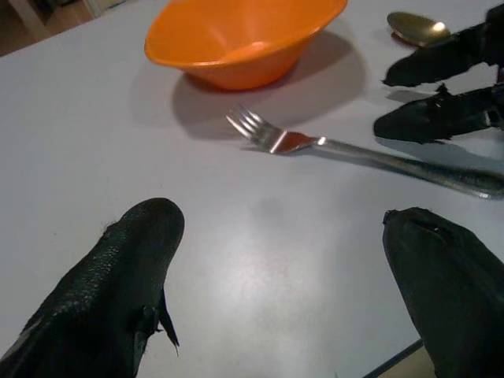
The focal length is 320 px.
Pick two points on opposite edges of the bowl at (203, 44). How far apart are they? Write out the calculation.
Physical span ≈ 13.7 cm
Endpoints: (145, 44), (307, 44)
Apparent span = 307 - 145 = 162 px
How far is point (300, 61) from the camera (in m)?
0.314
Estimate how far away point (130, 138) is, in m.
0.289
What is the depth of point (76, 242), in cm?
22.4
